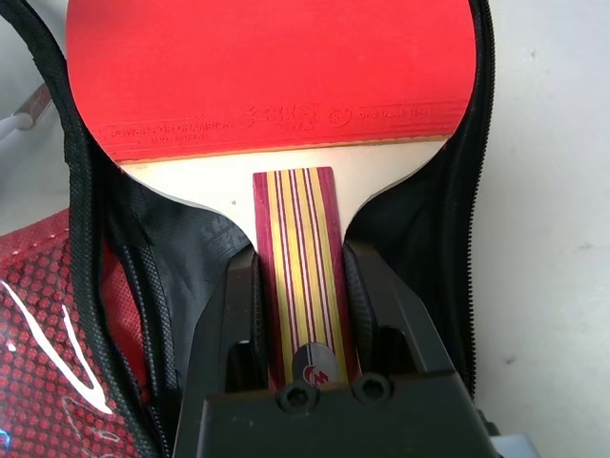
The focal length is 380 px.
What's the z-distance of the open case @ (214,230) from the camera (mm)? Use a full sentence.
In this image, the depth of the open case @ (214,230) is roughly 130 mm.

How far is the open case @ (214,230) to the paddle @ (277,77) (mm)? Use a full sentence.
The vector from the open case @ (214,230) to the paddle @ (277,77) has a length of 55 mm.

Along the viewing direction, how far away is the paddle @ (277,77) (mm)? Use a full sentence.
By my estimate, the paddle @ (277,77) is 122 mm from the camera.

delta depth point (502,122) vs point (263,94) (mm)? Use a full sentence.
The depth of point (502,122) minus the depth of point (263,94) comes out to 45 mm.

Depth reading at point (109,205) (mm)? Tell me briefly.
Along the camera's viewing axis, point (109,205) is 141 mm out.

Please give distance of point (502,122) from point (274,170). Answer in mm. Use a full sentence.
Taking depth into account, point (502,122) and point (274,170) are 113 mm apart.

